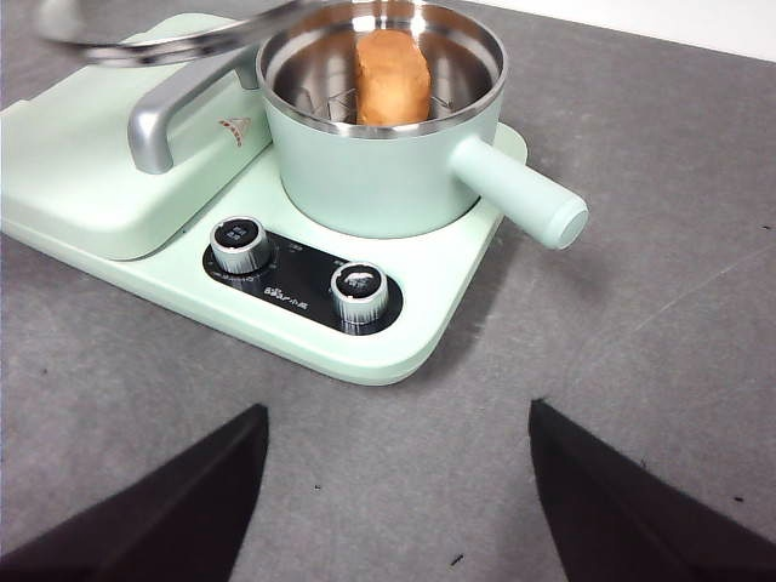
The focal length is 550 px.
Q1. Lining up with the potatoes — what's the left/right and up/down move for the gripper? Report lengths in cm. Round it. Return JSON. Count right and up as positive.
A1. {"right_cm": 0, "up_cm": 7}

Q2. Along the approach axis only, how far from the fingertips to the potatoes? Report lengths in cm. Round it. Return JSON.
A2. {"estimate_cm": 26}

